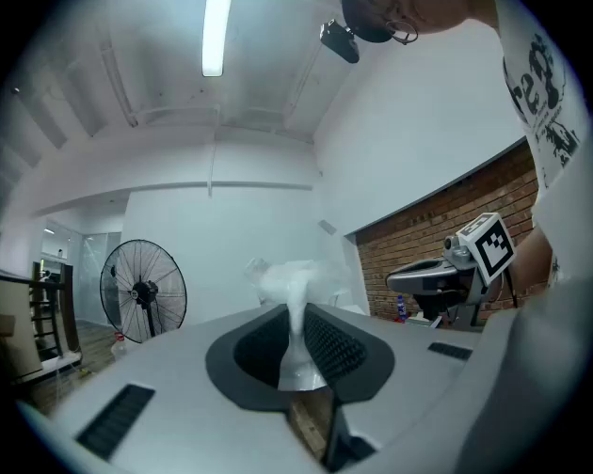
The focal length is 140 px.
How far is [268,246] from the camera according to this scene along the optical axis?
1.621 meters

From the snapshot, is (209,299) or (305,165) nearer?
(209,299)

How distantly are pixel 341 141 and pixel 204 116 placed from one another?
7.878 ft

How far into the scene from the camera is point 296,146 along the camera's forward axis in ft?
7.468

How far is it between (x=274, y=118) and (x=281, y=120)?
140mm

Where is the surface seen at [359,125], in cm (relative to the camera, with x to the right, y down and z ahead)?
(79.4, -141.7, 144.2)

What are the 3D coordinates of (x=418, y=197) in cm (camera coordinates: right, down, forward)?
(100.3, -32.1, 93.9)

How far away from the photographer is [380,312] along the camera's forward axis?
4.552 feet

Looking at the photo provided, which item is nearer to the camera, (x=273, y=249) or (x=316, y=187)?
(x=273, y=249)

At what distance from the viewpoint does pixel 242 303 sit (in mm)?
1344

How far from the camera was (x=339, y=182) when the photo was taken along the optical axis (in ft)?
6.254

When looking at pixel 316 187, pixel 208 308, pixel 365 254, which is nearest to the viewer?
pixel 208 308

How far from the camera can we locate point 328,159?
2139mm

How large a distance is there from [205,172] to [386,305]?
8.899 ft

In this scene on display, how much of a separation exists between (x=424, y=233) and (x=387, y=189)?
21.40 inches

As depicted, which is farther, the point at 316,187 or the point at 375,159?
the point at 316,187

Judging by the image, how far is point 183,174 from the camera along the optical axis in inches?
58.15

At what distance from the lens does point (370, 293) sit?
5.123 ft

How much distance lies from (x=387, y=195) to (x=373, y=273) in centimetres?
90.3

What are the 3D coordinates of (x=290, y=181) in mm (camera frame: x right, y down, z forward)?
(-88, -804, 1953)

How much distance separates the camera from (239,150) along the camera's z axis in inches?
73.11

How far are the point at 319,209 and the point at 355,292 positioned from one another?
4.003 feet

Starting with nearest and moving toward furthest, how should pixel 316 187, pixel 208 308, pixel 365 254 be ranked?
pixel 208 308 → pixel 365 254 → pixel 316 187
